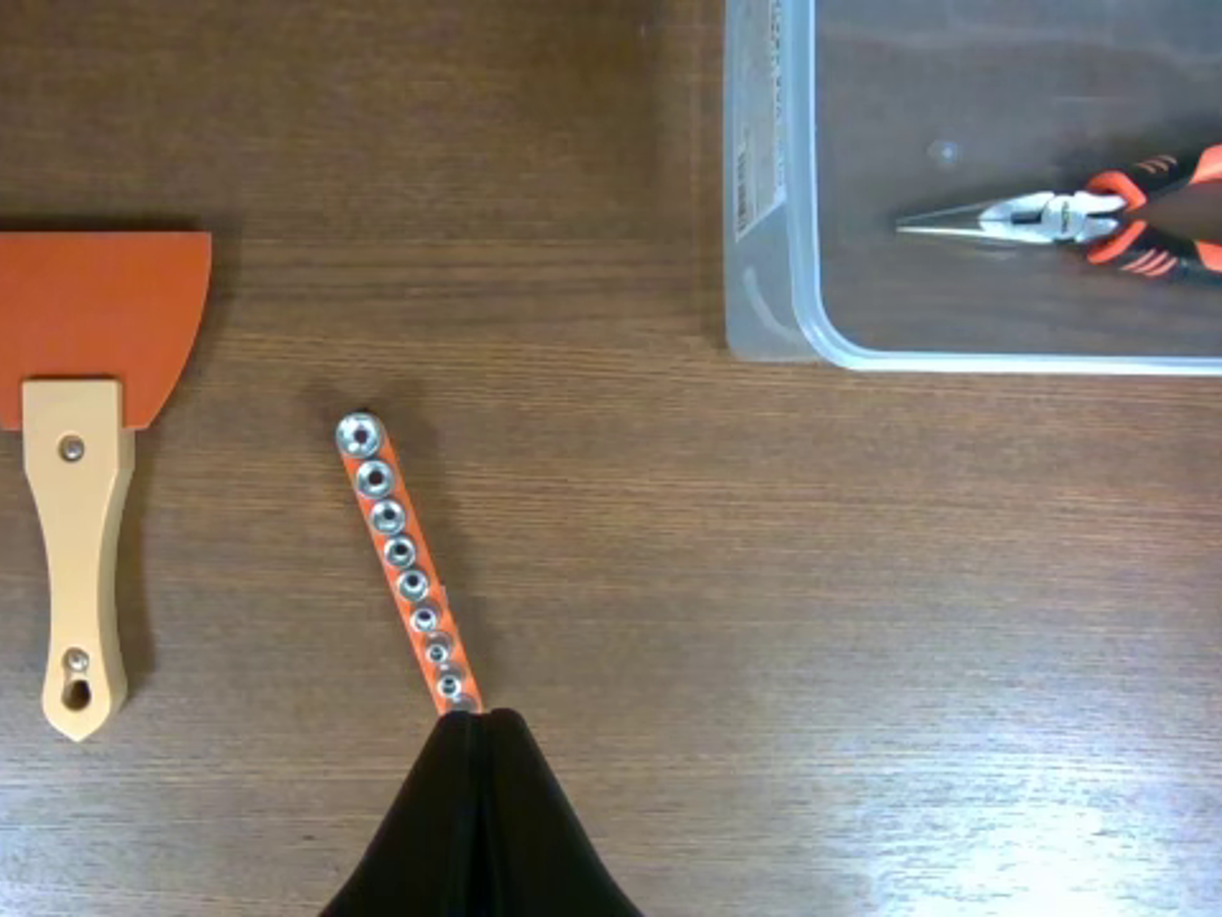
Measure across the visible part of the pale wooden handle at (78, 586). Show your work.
True size ≈ 12.8 cm
Edge pixels: (78, 380), (78, 739)
Size in pixels = 739 - 380 = 359 px
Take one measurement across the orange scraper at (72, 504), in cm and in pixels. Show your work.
True size ≈ 18.0 cm
Edge pixels: (72, 233), (72, 737)
Size in pixels = 737 - 233 = 504 px
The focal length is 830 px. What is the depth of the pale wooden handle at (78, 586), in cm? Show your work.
Depth = focal length × true size / size in pixels = 830 × 12.8 / 359 = 29.6 cm
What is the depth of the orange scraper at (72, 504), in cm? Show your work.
Depth = focal length × true size / size in pixels = 830 × 18.0 / 504 = 29.6 cm
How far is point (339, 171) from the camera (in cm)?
30.9
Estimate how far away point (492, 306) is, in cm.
31.2
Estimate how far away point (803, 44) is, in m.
0.21
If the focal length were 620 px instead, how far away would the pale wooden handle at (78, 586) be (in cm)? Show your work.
Depth = focal length × true size / size in pixels = 620 × 12.8 / 359 = 22.1 cm
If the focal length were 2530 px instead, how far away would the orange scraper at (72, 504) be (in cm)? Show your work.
Depth = focal length × true size / size in pixels = 2530 × 18.0 / 504 = 90.4 cm
